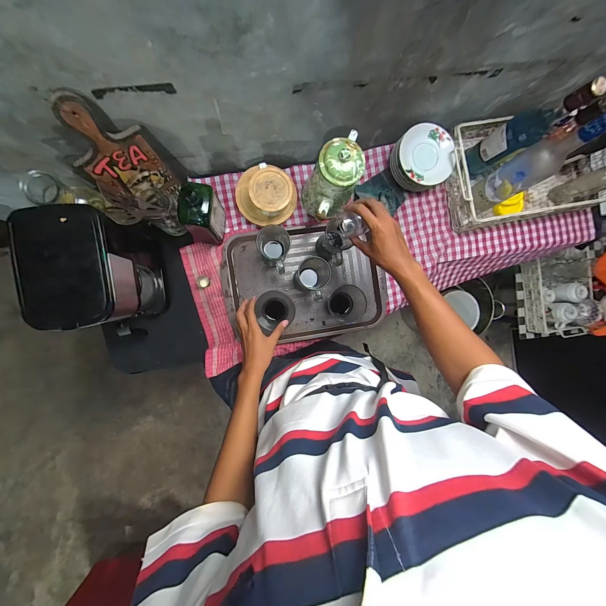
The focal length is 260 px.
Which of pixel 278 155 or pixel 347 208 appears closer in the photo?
pixel 347 208

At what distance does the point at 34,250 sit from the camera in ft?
1.35

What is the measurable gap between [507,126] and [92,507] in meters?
2.21

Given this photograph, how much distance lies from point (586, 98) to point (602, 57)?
0.23 meters

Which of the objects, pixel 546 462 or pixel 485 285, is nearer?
pixel 546 462

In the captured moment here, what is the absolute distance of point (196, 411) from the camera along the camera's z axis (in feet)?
4.59

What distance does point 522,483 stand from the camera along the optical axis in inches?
7.92

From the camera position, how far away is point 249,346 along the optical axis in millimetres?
520

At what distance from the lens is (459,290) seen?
1.26 meters

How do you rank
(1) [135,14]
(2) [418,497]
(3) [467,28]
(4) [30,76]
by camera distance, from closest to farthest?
(2) [418,497] < (1) [135,14] < (4) [30,76] < (3) [467,28]

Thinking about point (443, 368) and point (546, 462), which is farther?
point (443, 368)

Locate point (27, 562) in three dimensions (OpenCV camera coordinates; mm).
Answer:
(-1329, 1252, 1236)

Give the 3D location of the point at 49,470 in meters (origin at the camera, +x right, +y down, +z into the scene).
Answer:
(-1.253, 0.828, 1.268)

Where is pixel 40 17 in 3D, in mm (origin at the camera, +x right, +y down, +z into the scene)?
(-313, -340, 306)

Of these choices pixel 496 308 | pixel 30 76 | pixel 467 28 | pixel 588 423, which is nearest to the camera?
pixel 30 76

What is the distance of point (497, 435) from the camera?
0.860 feet

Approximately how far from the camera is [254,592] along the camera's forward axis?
0.559ft

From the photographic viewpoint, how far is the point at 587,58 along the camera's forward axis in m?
0.54

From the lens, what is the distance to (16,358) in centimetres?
136.1

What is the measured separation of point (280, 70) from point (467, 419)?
0.60 m

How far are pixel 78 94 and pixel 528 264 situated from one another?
151.1 cm

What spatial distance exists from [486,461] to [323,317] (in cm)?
50.5

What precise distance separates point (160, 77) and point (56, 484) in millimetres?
1804
